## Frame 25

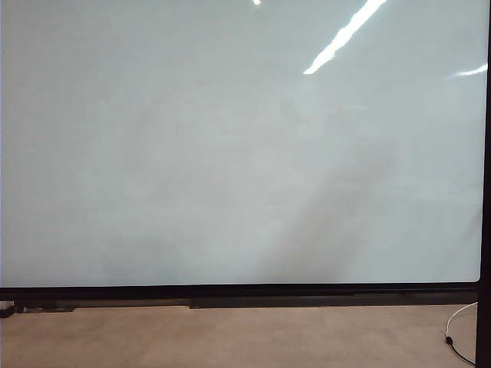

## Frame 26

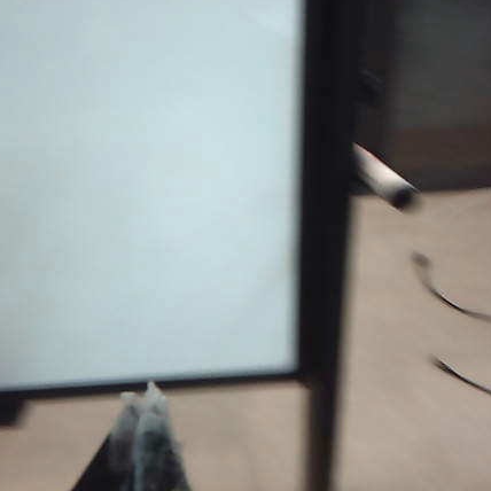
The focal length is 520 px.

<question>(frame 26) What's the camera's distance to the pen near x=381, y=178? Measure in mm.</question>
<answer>Depth: 304 mm.</answer>
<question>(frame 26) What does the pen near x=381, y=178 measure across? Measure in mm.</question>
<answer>It measures about 16 mm.</answer>
